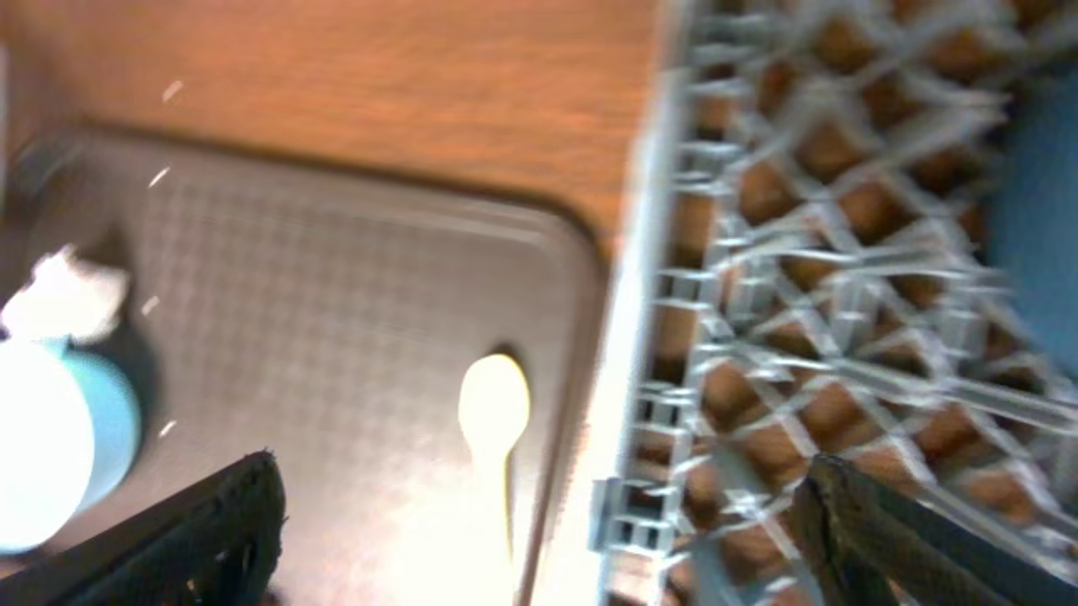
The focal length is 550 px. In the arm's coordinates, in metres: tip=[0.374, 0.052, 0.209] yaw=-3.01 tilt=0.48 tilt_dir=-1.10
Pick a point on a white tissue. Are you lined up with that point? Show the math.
White tissue: at (64, 305)
Where the gripper would land: (602, 371)
Offset right in the image ≈ -0.323 m
Offset up in the image ≈ 0.036 m
Image right, in the arm's axes = (cos(yaw), sin(yaw)) = (cos(-3.01), sin(-3.01)) = (-0.991, -0.131)
Image up, in the arm's axes = (-sin(yaw), cos(yaw)) = (0.131, -0.991)
Move = offset right * image right + offset up * image up = -0.323 * (-0.991, -0.131) + 0.036 * (0.131, -0.991) = (0.325, 0.007) m
Target = tip + move = (0.374, 0.052) + (0.325, 0.007) = (0.699, 0.059) m
Distance to move = sqrt(0.325^2 + 0.007^2) = 0.325 m
Lined up (within 0.02 m)? 0.325 >= 0.02, so no
